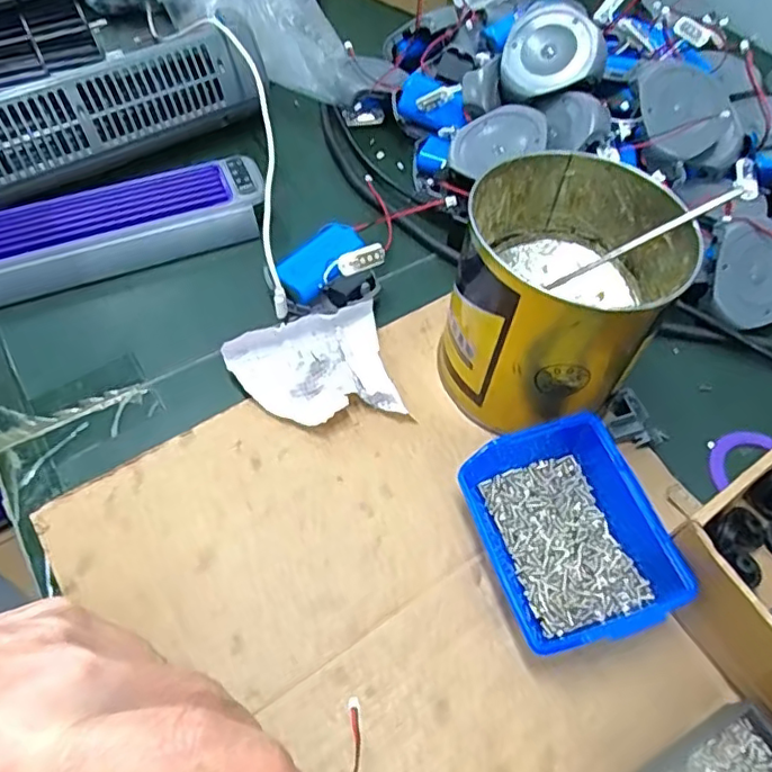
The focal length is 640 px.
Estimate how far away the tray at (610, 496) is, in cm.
34.2
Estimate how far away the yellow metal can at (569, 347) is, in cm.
38.2
